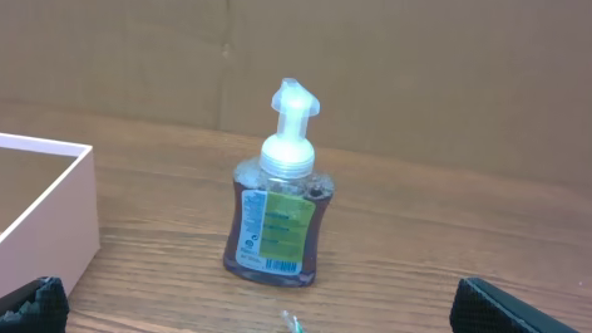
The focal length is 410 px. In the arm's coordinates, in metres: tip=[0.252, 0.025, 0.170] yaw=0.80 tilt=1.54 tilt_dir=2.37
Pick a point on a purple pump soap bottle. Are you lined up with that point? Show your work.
Purple pump soap bottle: pixel (280, 224)
Going straight down, the gripper lands: below the picture
Error right in the picture ≈ 0.034 m
Error up in the picture ≈ 0.198 m
Picture right, in the arm's axes = (cos(yaw), sin(yaw)) = (cos(0.80), sin(0.80)) = (0.697, 0.717)
Picture up, in the arm's axes = (-sin(yaw), cos(yaw)) = (-0.717, 0.697)
Move = error right × picture right + error up × picture up = 0.034 × (0.697, 0.717) + 0.198 × (-0.717, 0.697) = (-0.118, 0.162) m
Goal = tip + move = (0.252, 0.025) + (-0.118, 0.162) = (0.134, 0.187) m
Distance to move = √((-0.118)² + 0.162²) = 0.200 m
Lined up (within 0.02 m)? 0.200 ≥ 0.02, so no
